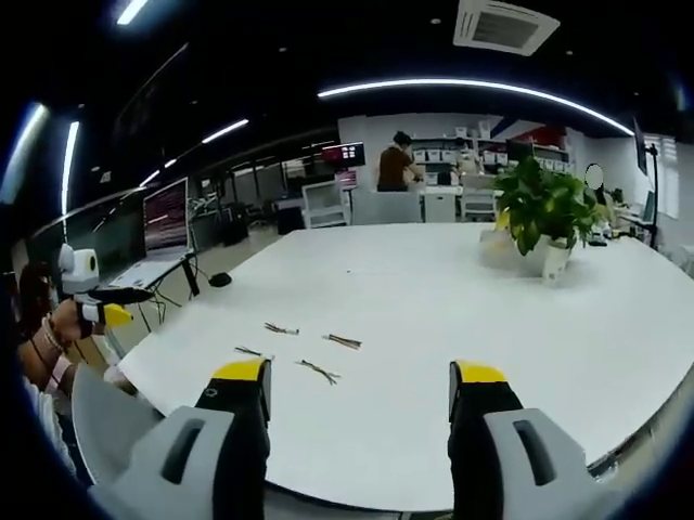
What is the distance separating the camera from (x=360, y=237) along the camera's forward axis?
1047 mm

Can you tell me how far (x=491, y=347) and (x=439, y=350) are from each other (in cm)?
9.8

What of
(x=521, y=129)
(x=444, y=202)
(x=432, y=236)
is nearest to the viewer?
(x=432, y=236)

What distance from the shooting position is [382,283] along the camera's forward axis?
0.611 m

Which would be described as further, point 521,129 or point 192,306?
point 521,129

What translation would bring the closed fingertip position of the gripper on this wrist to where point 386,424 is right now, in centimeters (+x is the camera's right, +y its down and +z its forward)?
(2.9, 15.3, 11.6)

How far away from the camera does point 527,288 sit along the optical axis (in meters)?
0.470

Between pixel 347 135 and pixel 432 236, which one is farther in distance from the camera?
pixel 347 135

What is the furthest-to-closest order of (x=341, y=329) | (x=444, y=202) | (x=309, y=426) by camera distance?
(x=444, y=202) > (x=341, y=329) > (x=309, y=426)

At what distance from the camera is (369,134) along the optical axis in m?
5.081

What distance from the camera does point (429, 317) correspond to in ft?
1.464

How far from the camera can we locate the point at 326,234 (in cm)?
119.2

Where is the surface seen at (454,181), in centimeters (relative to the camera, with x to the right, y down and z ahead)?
(230.8, -191.1, 472.8)

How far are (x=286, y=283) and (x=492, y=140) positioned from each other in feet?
19.080

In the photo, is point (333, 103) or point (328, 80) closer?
point (328, 80)

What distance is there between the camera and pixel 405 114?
15.389 feet

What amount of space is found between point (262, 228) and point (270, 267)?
16.021 ft

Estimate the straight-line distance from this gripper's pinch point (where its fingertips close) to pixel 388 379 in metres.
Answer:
0.228

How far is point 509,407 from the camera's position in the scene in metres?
0.057

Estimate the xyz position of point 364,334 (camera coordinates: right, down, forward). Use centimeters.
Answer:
(1.9, 13.5, 42.6)

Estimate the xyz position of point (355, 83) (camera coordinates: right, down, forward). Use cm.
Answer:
(-0.2, -316.1, 312.1)

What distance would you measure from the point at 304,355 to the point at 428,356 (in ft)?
0.715

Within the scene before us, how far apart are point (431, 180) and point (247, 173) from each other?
4469 mm

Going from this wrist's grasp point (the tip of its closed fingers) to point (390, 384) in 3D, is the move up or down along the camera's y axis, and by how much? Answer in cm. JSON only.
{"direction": "down", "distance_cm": 12.5}

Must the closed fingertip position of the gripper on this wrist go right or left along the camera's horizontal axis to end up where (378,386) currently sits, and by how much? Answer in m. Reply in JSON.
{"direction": "right", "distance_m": 0.024}

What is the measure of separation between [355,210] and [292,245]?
1.961ft

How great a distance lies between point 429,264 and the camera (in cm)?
68.6
